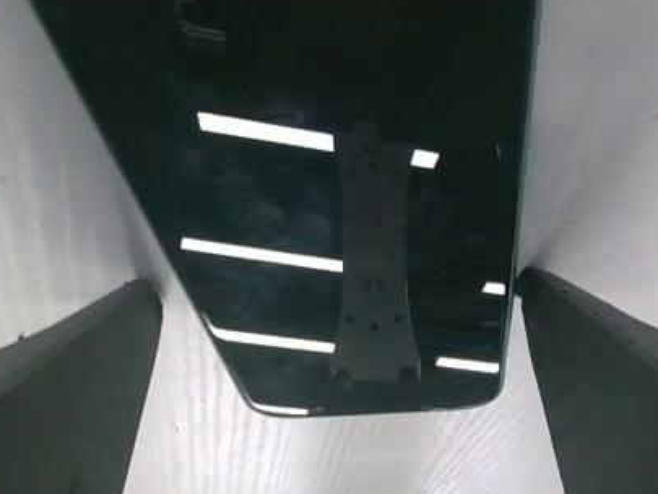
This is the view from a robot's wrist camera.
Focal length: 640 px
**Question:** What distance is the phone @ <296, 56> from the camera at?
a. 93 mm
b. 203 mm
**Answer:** a. 93 mm

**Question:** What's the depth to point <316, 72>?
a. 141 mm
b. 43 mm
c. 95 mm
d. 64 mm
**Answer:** c. 95 mm

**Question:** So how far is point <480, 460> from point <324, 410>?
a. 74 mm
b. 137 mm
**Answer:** a. 74 mm

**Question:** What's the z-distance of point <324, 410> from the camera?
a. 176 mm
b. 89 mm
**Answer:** a. 176 mm

